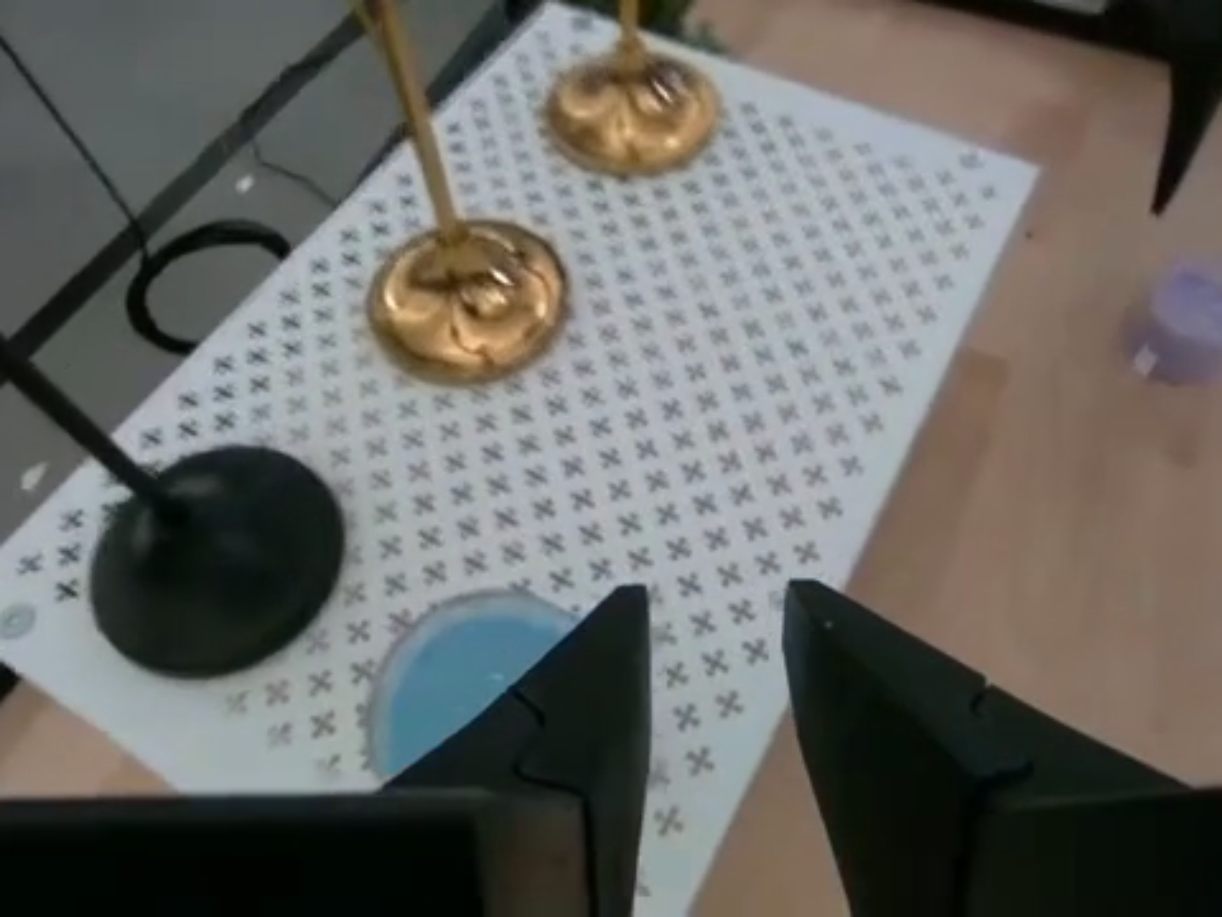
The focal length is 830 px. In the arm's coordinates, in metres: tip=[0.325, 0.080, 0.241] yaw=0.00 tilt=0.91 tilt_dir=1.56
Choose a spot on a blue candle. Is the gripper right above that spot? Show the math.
Blue candle: pixel (459, 689)
Going straight down, the gripper lands at: (673, 778)
Error right in the picture ≈ -0.046 m
Error up in the picture ≈ 0.010 m
Picture right, in the arm's axes = (cos(yaw), sin(yaw)) = (cos(0.00), sin(0.00)) = (1.000, 0.000)
Picture up, in the arm's axes = (-sin(yaw), cos(yaw)) = (0.000, 1.000)
Move = error right × picture right + error up × picture up = -0.046 × (1.000, 0.000) + 0.010 × (0.000, 1.000) = (-0.046, 0.010) m
Goal = tip + move = (0.325, 0.080) + (-0.046, 0.010) = (0.279, 0.090) m
Distance to move = √((-0.046)² + 0.010²) = 0.047 m
Lined up (within 0.02 m)? 0.047 ≥ 0.02, so no
